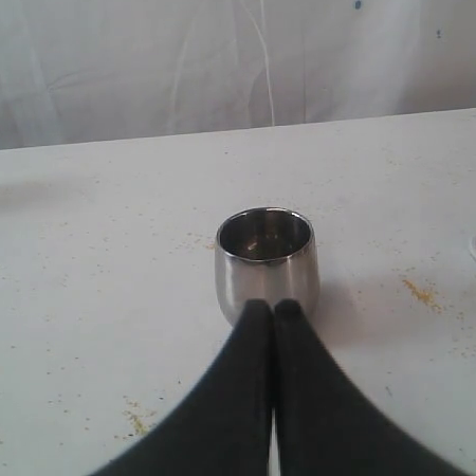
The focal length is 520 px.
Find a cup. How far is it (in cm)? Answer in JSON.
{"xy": [264, 245], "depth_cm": 38.6}
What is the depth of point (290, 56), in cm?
74.7
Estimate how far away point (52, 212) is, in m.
0.559
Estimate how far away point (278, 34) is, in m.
0.732
